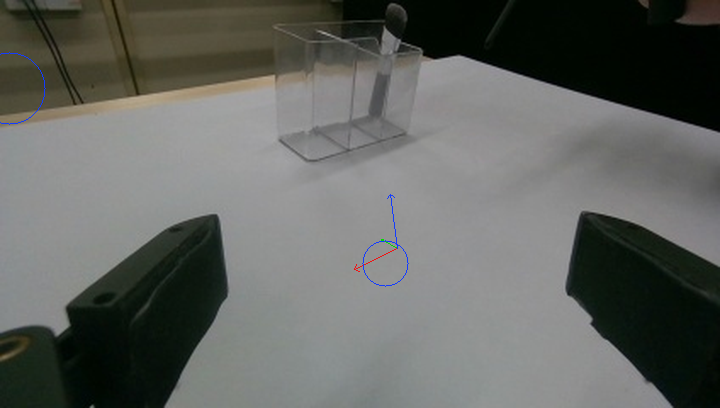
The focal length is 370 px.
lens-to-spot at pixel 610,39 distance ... 86.6 cm
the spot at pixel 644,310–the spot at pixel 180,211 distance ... 25.6 cm
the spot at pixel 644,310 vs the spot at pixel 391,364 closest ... The spot at pixel 644,310
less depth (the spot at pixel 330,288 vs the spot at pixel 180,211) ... The spot at pixel 330,288
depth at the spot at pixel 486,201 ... 29.9 cm
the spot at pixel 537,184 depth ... 32.9 cm
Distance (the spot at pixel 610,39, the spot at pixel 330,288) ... 99.6 cm
